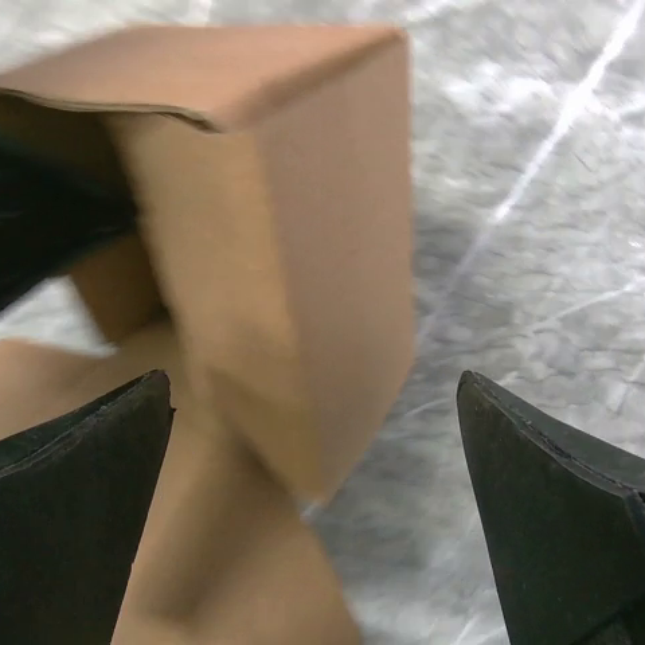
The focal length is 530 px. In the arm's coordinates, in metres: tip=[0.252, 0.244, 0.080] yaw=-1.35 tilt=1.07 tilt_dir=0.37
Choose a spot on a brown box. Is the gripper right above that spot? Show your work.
Brown box: at (257, 140)
Spot straight below the gripper: (312, 385)
Gap right in the picture ≈ 0.012 m (measured in the arm's xy plane; from this camera angle, the point appears left of the landing spot)
Gap up in the picture ≈ 0.036 m
Picture right, in the arm's axes = (cos(yaw), sin(yaw)) = (cos(-1.35), sin(-1.35)) = (0.219, -0.976)
Picture up, in the arm's axes = (-sin(yaw), cos(yaw)) = (0.976, 0.219)
Move = gap right × picture right + gap up × picture up = 0.012 × (0.219, -0.976) + 0.036 × (0.976, 0.219) = (0.038, -0.004) m
New position = tip + move = (0.252, 0.244) + (0.038, -0.004) = (0.290, 0.240) m
Distance to move = √(0.038² + (-0.004)²) = 0.038 m
Lined up (within 0.02 m)? 0.038 ≥ 0.02, so no
